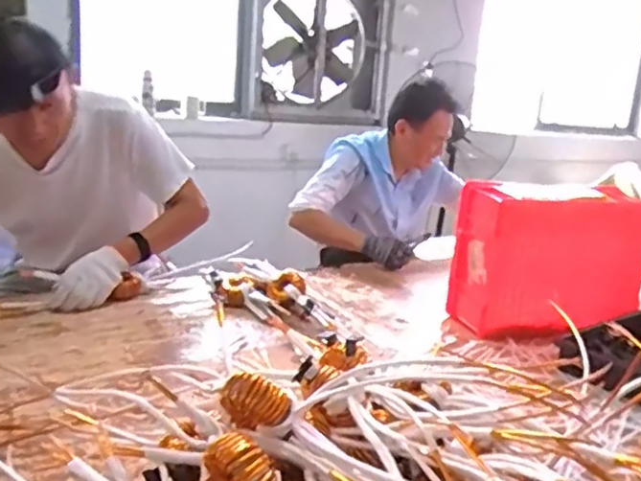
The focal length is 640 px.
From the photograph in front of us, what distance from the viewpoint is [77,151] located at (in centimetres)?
123.7

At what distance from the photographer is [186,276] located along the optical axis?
4.669 ft

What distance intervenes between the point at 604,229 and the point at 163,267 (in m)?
0.904

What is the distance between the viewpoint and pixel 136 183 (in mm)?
1369

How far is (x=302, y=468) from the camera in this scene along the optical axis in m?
0.622

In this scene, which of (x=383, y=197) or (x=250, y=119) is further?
(x=250, y=119)

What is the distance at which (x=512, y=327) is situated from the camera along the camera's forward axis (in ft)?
4.036

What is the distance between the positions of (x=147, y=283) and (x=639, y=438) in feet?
3.131

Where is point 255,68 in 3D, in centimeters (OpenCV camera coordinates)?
(-29.3, -77.6, 287.9)

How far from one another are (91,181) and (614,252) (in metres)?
1.054

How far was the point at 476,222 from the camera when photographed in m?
1.219

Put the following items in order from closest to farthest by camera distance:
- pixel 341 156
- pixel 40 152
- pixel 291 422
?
pixel 291 422 < pixel 40 152 < pixel 341 156

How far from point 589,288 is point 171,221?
865mm

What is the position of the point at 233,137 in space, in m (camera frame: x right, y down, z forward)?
(-0.379, -0.449, 2.787)

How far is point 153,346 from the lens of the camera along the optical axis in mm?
1095

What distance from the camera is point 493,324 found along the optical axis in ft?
4.023

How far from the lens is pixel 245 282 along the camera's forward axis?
132.9 cm

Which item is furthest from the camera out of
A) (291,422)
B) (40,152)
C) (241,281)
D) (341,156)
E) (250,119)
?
(250,119)

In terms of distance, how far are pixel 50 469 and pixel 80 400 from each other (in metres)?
0.087

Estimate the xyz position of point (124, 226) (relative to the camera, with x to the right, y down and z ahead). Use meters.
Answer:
(-0.433, -0.031, 1.421)

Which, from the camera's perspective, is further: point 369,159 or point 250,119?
point 250,119

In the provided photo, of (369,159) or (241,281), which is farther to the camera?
(369,159)

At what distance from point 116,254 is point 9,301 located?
8.13 inches
